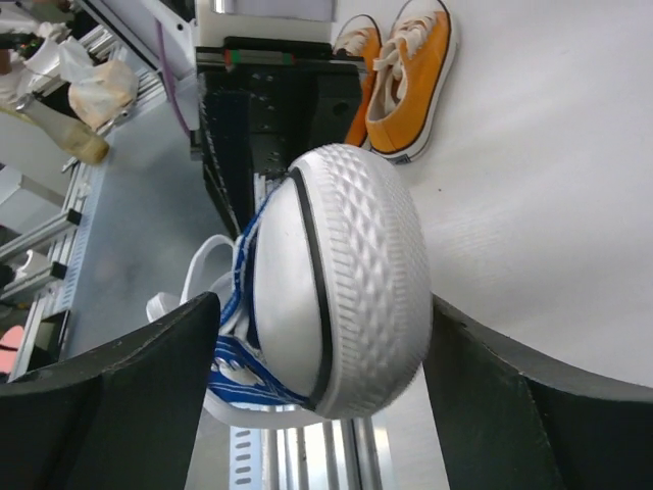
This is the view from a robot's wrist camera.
Input: Please determine how far apart pixel <534, 389> and pixel <481, 72> are. (Unit: m)
Output: 0.481 m
Input: How far do you reckon pixel <142, 46> is from pixel <465, 45>? (Unit: m)
Output: 0.630 m
Input: Is pixel <361, 228> nearer than 0.06 m to the camera or not? True or false?
Output: false
